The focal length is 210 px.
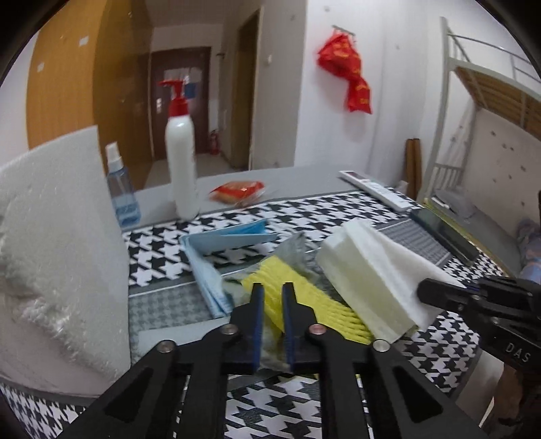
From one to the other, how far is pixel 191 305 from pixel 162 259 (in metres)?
0.079

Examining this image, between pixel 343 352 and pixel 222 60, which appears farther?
pixel 222 60

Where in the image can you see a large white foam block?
(57, 243)

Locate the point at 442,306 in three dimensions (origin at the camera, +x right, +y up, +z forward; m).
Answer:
(0.116, -0.049, 0.100)

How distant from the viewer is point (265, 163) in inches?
69.54

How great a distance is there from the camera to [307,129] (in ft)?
4.035

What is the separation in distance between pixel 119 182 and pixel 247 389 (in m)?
0.296

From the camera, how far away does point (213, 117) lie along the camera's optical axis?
3.114 meters

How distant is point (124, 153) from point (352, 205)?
191.7 cm

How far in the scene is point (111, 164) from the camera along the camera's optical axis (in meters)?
0.215

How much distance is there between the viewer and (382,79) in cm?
116.1

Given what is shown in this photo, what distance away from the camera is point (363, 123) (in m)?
1.352

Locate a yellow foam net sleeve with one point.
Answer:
(320,303)

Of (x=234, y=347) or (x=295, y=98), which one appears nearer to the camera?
(x=234, y=347)

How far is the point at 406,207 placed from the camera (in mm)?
337

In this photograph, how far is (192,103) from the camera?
282.2cm

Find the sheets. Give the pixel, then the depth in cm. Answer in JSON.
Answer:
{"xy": [368, 274], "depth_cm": 15.0}

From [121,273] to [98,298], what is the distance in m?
0.071

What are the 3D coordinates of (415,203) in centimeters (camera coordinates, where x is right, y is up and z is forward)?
(33.0, 7.2, 39.3)

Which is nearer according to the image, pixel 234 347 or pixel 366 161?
pixel 234 347
